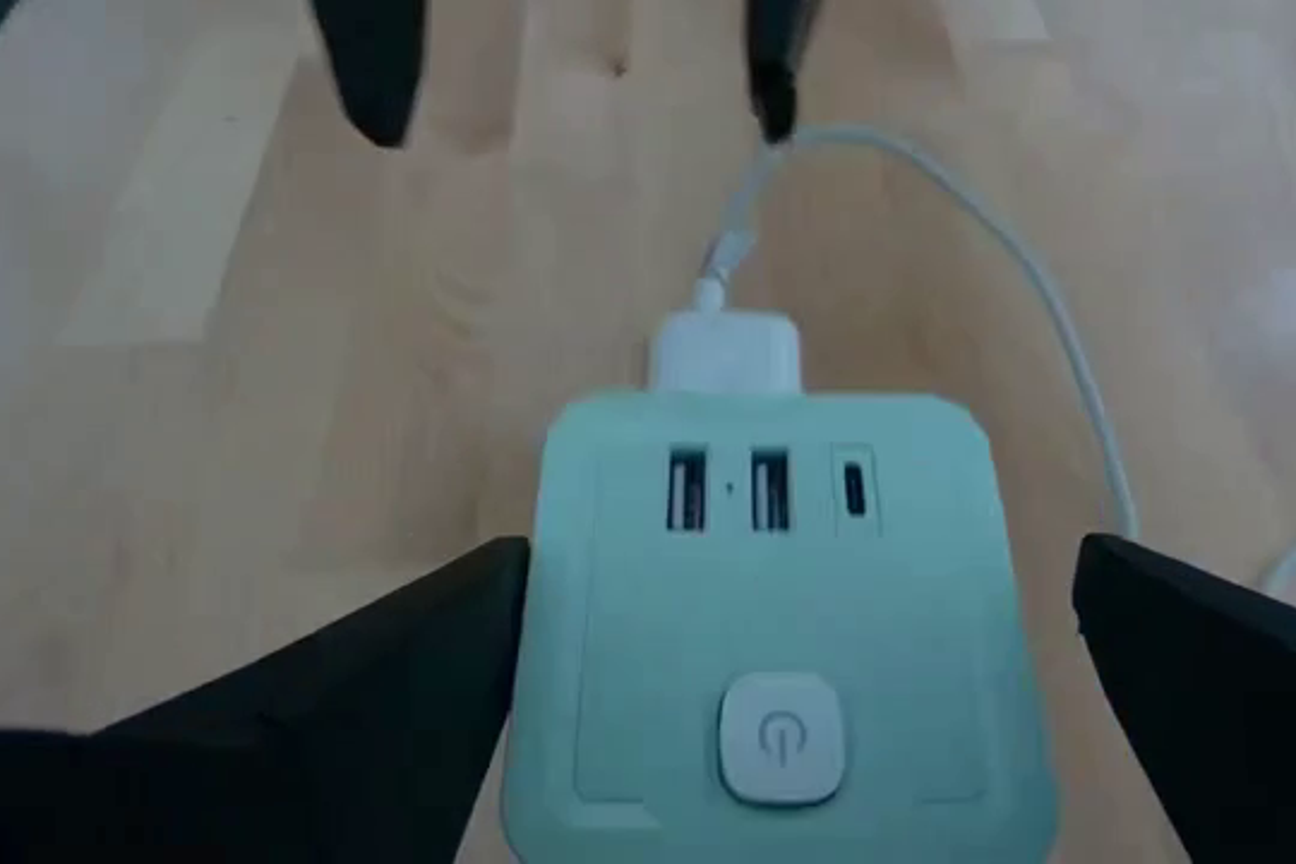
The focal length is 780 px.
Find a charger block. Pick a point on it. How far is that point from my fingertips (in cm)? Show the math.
Where the fingertips would meet: pixel (799, 563), depth ≈ 10.9 cm
Charger block: pixel (776, 709), depth ≈ 9.0 cm
Ahead = object depth - fingertip depth = 9.0 - 10.9 = -1.9 cm
Right of the fingertips ≈ -0.4 cm
Down from the fingertips ≈ 1.4 cm
Total distance = √(ahead² + right² + down²) = √((-1.9)² + (-0.4)² + 1.4²) = 2.4 cm
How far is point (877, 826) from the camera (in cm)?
8.6
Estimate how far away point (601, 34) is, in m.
0.303
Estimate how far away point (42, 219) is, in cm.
24.2
